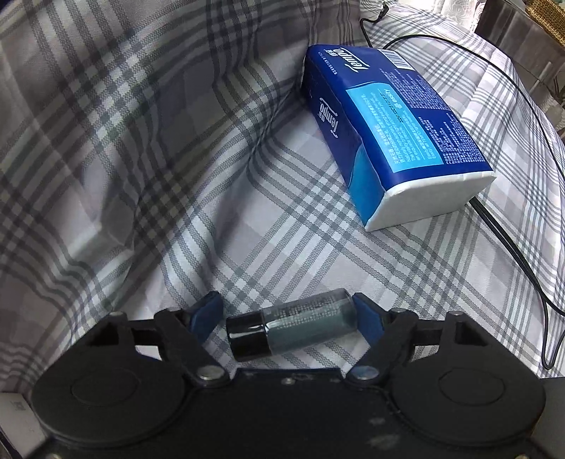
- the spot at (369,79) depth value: 0.161 meters.
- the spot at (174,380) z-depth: 0.053 meters.
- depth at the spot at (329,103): 0.178 meters.
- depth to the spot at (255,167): 0.190 meters.
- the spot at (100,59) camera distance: 0.082 meters.
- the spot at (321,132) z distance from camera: 0.216 meters.
